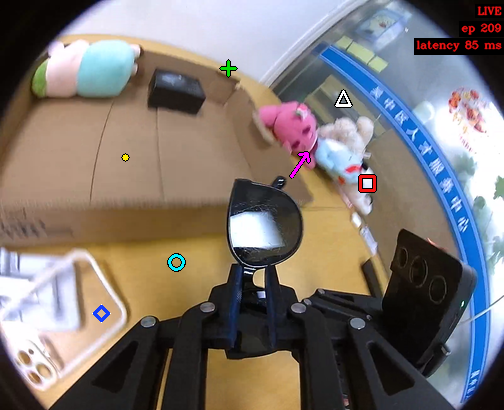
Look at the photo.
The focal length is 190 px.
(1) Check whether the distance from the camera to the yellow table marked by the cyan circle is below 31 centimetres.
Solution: yes
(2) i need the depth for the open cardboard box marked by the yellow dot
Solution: 19.4 centimetres
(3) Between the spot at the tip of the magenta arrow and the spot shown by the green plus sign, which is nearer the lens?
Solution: the spot at the tip of the magenta arrow
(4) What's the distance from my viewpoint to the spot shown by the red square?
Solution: 53.6 centimetres
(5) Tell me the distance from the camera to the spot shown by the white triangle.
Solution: 67.1 centimetres
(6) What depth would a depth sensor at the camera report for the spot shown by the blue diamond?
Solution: 11.5 centimetres
